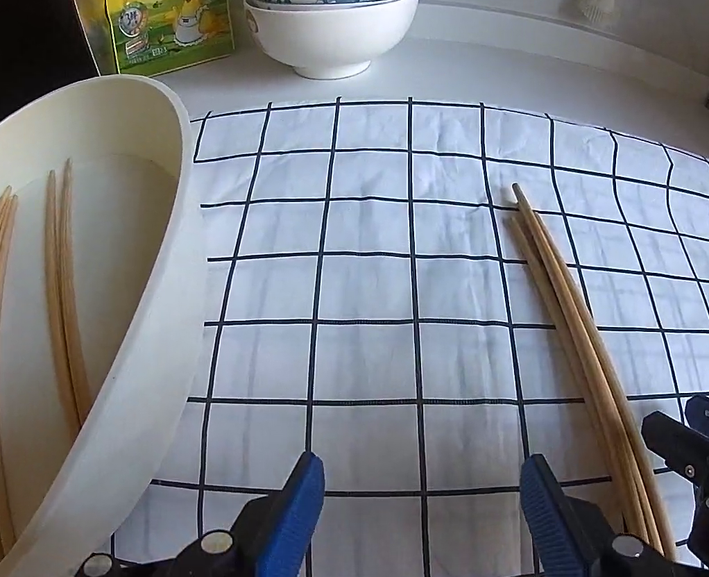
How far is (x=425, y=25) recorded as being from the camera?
1.195 feet

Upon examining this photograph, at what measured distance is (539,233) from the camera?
21.5 centimetres

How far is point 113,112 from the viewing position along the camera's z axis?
21.8 centimetres

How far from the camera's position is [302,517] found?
93 mm

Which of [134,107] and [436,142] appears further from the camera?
[436,142]

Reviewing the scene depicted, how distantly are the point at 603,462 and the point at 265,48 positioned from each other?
1.151 feet

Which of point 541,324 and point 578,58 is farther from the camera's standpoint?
point 578,58

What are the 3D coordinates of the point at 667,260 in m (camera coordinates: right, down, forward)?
(0.198, -0.026, 0.219)

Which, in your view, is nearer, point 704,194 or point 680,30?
point 704,194

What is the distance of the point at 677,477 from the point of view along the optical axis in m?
0.147

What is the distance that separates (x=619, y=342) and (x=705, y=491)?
106mm

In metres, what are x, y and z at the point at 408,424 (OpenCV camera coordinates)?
(0.022, 0.057, 0.171)

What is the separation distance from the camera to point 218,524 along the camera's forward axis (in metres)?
0.151

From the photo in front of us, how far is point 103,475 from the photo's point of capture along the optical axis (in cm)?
10.2

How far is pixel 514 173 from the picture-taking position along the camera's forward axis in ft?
0.826

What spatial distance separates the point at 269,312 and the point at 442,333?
0.084 m

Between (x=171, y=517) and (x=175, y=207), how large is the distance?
4.95 inches
